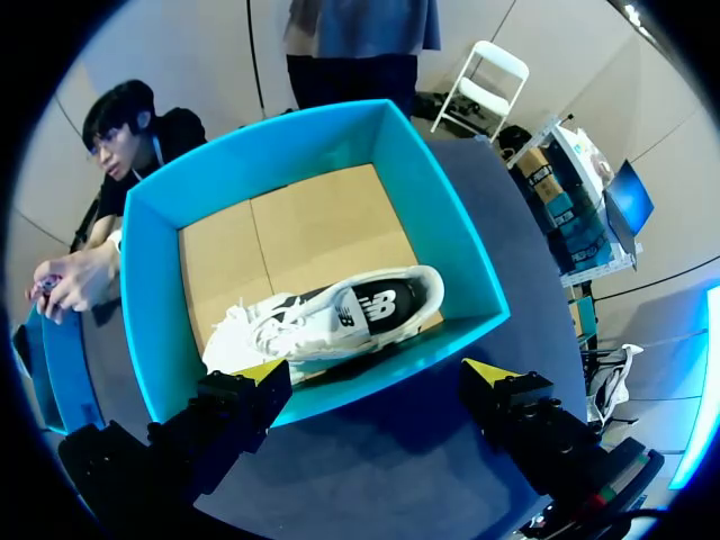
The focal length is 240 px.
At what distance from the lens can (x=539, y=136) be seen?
34.49 inches

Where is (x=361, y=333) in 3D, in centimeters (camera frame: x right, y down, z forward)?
(-1.3, 5.1, 21.0)

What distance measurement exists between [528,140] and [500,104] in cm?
53.8

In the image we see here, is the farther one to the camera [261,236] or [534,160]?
[534,160]

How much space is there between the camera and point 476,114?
1.67m

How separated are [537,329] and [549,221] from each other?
3.295 ft

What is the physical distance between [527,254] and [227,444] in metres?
0.50

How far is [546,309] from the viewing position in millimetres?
380

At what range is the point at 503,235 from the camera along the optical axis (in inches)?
15.73

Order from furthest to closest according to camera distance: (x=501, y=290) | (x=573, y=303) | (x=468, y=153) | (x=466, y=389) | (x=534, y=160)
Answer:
(x=573, y=303), (x=534, y=160), (x=468, y=153), (x=501, y=290), (x=466, y=389)

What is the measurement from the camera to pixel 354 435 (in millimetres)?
276

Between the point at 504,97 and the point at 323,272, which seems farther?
the point at 504,97

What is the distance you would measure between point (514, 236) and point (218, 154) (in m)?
0.51

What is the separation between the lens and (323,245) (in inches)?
12.93

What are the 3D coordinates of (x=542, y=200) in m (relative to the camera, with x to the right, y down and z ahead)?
(0.901, -0.409, 1.000)

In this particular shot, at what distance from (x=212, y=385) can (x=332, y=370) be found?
0.756 feet

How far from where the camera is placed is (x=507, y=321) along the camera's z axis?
1.171ft

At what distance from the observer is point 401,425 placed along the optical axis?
0.29 meters

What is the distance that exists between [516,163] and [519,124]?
108.5cm

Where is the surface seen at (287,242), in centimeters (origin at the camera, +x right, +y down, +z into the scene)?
(-12.6, -4.9, 32.0)

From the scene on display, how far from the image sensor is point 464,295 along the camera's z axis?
263mm

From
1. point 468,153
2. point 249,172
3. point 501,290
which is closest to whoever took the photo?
point 501,290

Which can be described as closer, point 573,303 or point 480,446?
point 480,446
